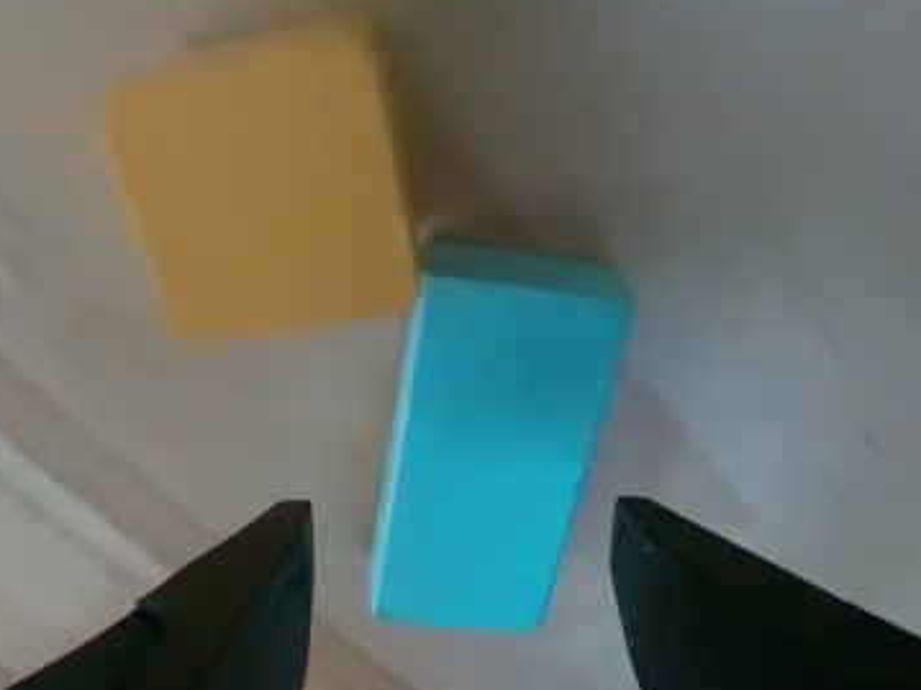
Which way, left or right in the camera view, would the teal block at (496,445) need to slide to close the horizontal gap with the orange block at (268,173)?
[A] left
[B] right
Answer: A
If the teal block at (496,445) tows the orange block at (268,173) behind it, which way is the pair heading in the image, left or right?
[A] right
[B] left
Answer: A
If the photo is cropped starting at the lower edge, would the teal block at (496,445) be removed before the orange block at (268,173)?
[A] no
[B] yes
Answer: B
